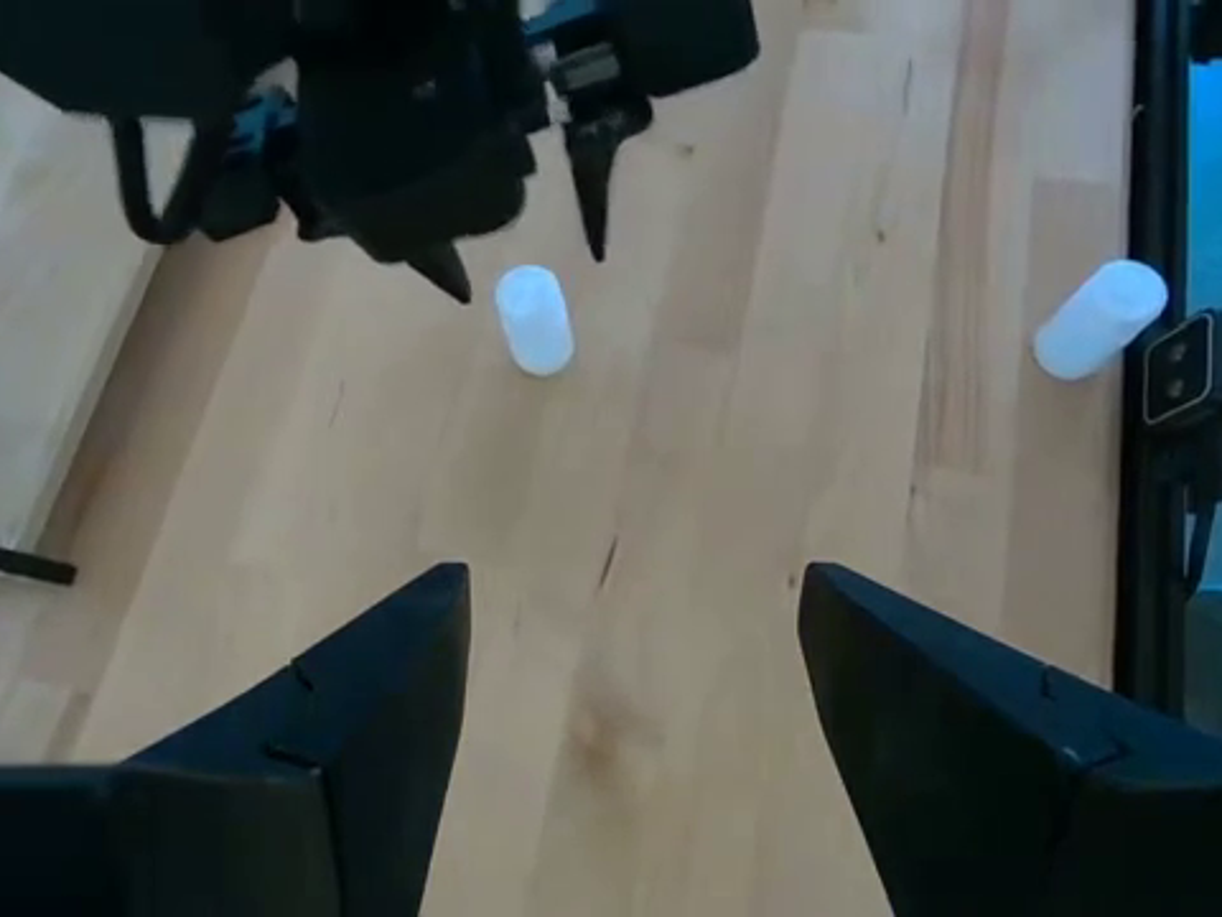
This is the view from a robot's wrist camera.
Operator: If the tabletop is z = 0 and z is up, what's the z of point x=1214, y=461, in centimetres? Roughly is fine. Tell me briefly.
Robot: Its height is 4 cm.
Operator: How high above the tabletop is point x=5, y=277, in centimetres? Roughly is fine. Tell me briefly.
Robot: Its height is 4 cm.
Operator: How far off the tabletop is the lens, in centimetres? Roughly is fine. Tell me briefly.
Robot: The camera is at 40 cm.
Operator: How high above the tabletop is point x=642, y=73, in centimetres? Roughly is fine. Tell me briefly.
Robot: Its height is 21 cm.
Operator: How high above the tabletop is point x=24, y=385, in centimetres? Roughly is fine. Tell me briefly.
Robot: It's 4 cm up.
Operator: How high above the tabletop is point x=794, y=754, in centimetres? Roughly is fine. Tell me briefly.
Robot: Its height is 0 cm.
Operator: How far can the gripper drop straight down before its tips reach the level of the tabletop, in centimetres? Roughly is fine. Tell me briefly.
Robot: I'd estimate 29 cm.
